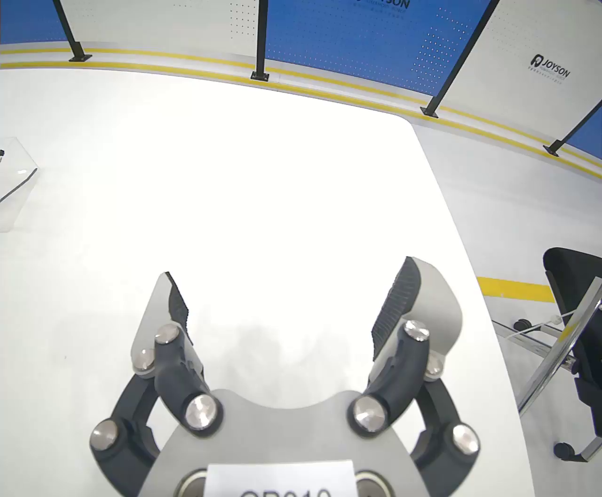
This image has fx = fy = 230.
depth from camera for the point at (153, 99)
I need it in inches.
approx. 13.9 inches
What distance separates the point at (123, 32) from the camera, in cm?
approx. 153.5 centimeters
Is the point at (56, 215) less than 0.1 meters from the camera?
no
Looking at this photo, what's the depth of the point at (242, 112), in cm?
approx. 36.7 centimeters
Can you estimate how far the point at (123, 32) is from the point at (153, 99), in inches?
approx. 83.2 inches
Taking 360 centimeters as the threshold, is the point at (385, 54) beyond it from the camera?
no
